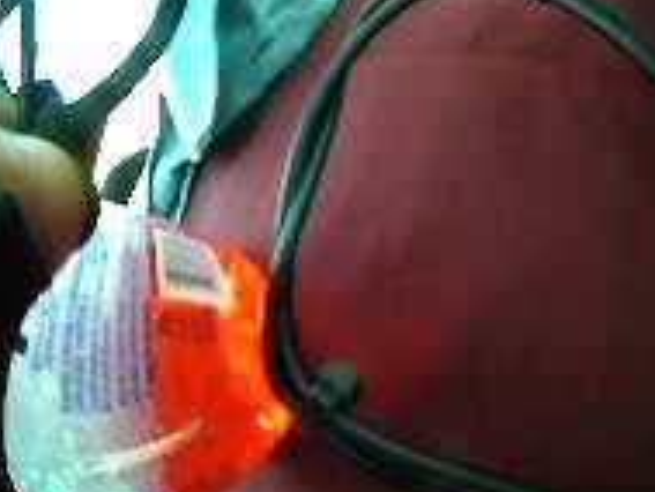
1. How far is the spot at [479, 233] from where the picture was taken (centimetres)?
6.7 centimetres.
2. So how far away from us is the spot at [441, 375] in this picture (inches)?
2.5 inches.
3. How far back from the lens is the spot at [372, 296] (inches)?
3.3 inches.
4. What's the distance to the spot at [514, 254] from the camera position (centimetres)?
5.9 centimetres.
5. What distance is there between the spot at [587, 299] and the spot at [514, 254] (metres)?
0.022 metres.
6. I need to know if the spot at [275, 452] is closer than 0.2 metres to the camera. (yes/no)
Yes.
